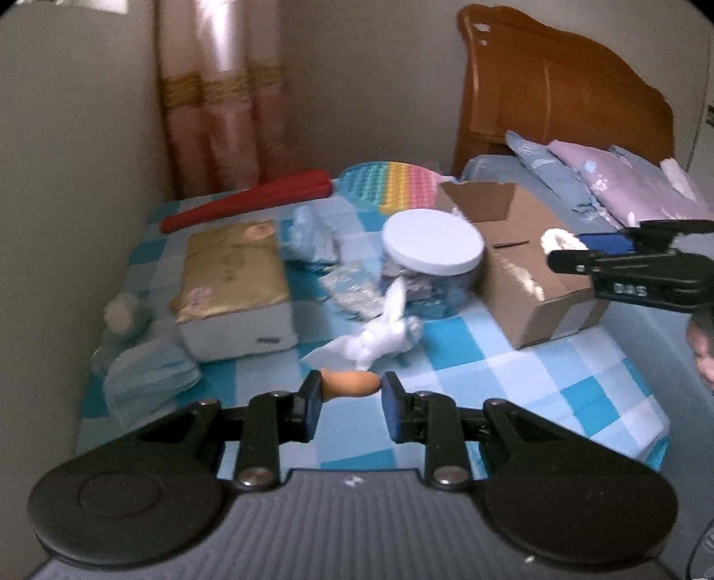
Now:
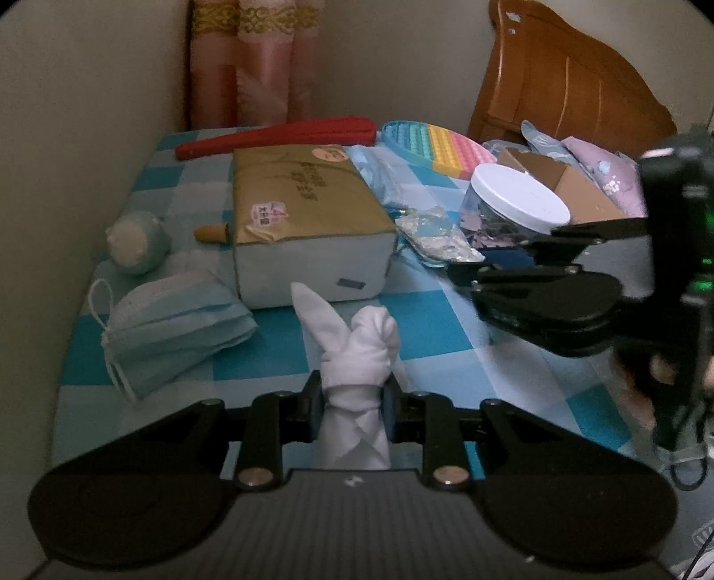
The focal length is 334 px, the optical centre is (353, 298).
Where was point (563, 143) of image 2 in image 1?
[548, 148]
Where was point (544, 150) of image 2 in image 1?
[529, 158]
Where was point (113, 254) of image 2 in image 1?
[109, 326]
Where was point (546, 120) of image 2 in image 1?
[531, 126]
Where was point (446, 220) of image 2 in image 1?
[361, 274]
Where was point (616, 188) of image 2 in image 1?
[603, 187]
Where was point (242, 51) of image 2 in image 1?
[210, 121]
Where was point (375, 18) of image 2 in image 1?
[348, 53]
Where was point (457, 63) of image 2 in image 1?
[435, 84]
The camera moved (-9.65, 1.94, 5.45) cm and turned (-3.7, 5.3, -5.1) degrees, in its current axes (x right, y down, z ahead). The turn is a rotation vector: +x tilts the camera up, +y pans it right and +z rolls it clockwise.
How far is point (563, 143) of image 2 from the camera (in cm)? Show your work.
In image 1: (548, 148)
Lens distortion: too large to triangulate
Depth ≈ 89.1 cm
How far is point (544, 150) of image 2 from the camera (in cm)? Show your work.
In image 1: (529, 158)
Lens distortion: too large to triangulate
Depth ≈ 92.3 cm
